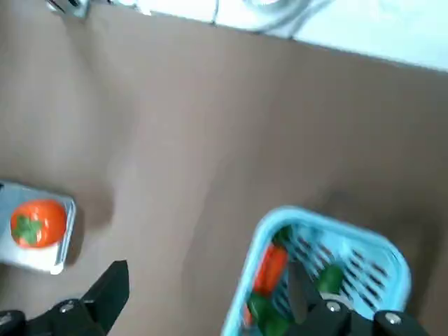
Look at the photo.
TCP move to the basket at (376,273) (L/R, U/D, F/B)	Right 0.23 m, down 0.12 m, forward 0.22 m
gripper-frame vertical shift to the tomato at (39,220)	Down 0.06 m
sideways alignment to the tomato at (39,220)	Left 0.30 m
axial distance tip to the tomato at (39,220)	0.28 m
